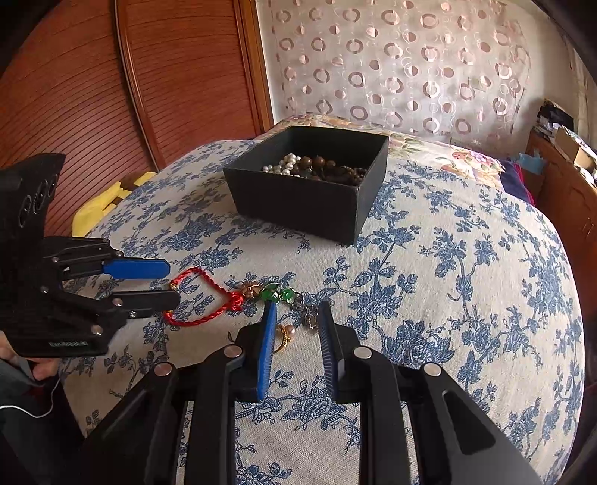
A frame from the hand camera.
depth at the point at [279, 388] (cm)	11.8
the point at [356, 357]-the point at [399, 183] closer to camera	point at [356, 357]
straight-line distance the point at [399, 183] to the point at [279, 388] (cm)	24.7
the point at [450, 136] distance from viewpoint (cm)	144.6
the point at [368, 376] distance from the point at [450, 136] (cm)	214.1
